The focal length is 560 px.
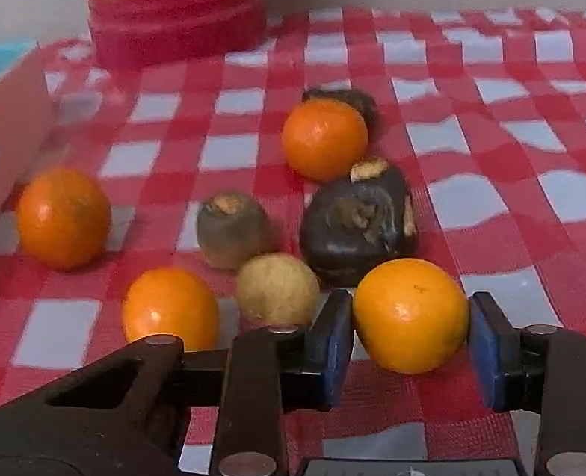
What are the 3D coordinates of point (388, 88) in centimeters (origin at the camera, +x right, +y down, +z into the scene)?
(5.9, -9.5, 34.2)

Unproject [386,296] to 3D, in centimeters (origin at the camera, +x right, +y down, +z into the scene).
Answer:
(2.2, 1.4, 13.5)

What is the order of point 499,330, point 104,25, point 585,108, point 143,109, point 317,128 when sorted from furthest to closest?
point 104,25, point 143,109, point 585,108, point 317,128, point 499,330

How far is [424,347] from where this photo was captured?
13.1 cm

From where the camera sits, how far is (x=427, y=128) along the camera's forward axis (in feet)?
0.97

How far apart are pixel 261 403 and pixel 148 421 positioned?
18 millimetres

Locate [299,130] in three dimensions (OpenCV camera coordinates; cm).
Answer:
(0.2, -4.8, 24.8)

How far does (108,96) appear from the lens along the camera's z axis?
0.36 m

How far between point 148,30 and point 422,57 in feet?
0.65

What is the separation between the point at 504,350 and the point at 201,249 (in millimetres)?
136

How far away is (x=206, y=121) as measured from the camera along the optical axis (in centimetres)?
32.8

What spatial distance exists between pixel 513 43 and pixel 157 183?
0.27 meters

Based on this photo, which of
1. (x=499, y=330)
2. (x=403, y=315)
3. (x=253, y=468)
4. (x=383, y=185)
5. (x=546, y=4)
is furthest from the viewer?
(x=546, y=4)

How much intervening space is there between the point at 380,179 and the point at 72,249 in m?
0.12

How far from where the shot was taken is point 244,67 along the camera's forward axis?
14.70 inches

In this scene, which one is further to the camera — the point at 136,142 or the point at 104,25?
the point at 104,25

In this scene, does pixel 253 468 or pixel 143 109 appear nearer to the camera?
pixel 253 468

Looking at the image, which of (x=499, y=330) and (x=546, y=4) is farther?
(x=546, y=4)

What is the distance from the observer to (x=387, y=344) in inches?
5.25

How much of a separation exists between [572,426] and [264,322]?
122 mm

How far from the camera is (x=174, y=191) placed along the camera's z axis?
0.877 ft

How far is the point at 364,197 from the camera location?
203mm

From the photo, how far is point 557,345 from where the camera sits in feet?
0.31
